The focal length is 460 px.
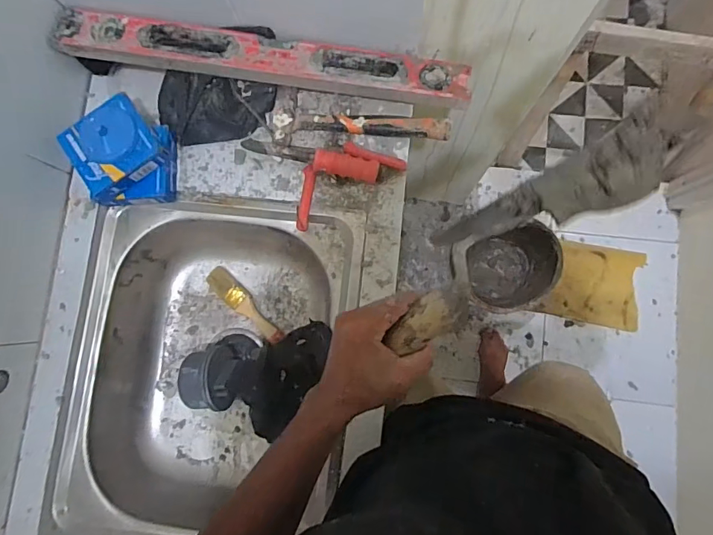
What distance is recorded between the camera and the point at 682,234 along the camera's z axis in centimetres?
141.7

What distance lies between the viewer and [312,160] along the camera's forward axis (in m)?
0.63

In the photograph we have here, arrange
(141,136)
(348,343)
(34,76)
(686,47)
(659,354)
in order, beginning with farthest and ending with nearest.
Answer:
(659,354)
(686,47)
(34,76)
(141,136)
(348,343)

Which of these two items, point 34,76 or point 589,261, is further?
point 589,261

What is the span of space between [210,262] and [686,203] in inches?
56.13

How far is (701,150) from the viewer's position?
1321 mm

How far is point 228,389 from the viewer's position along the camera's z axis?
709mm

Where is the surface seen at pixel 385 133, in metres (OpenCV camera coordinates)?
(0.041, -0.191, 0.645)

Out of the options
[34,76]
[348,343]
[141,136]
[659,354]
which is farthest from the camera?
[659,354]

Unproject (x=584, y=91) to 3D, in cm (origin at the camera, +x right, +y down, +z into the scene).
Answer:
(80.6, -62.3, 160.0)

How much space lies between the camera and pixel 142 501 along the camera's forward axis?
0.72m

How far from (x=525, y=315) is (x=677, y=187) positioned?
2.048 feet

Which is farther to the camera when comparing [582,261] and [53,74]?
[582,261]

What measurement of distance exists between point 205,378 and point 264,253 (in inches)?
8.75

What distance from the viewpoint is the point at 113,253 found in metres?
0.68

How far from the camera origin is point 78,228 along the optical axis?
68.0 cm

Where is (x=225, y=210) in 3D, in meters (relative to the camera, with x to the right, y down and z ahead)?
(-0.194, -0.085, 0.676)

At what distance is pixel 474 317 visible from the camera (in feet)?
4.76

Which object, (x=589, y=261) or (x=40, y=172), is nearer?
(x=40, y=172)

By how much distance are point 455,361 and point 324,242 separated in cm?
92.7

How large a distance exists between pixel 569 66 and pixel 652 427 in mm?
1081

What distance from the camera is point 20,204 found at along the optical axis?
708mm

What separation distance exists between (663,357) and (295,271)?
4.101 feet
